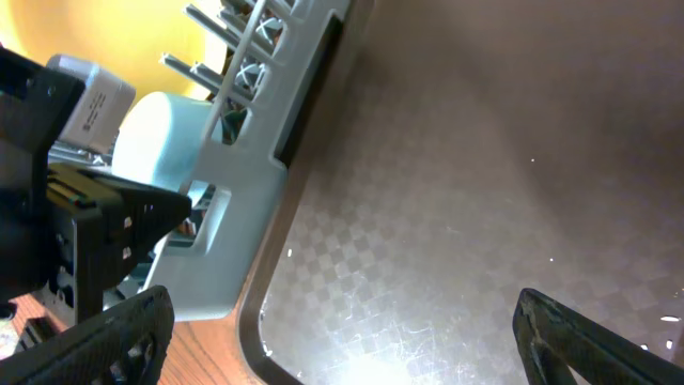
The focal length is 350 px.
(1) need to line up on the yellow plate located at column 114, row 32, how much each way
Use a full sentence.
Solution: For a straight-on approach to the yellow plate, shift the end effector 21 cm to the left and 7 cm up.
(2) how far forward must the claw go to be level with the yellow plate
Use a full sentence.
Solution: Moving straight along its axis, the tool tip reaches the level of the yellow plate after 27 cm.
